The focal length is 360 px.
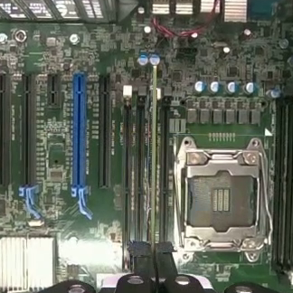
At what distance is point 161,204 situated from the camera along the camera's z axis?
295mm

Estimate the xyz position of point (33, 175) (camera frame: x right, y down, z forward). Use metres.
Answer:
(-0.093, 0.024, 0.288)

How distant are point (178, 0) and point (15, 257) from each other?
241mm

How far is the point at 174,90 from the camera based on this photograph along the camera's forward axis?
29.2 centimetres

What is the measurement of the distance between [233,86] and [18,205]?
201mm

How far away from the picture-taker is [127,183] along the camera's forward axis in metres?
0.293

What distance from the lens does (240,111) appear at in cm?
29.0

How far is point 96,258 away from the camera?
0.296 meters

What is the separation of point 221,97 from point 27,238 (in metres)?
0.196

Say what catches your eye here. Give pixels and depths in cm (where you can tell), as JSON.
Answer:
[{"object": "empty CPU socket", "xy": [223, 197], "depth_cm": 29.5}, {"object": "ram", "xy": [153, 148]}]

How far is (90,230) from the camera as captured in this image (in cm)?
29.4

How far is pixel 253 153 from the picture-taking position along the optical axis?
29.3cm

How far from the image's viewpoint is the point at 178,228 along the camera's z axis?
0.971 feet

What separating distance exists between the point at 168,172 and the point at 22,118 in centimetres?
12.6

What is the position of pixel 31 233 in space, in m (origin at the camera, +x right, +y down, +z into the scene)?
(-0.095, 0.072, 0.292)
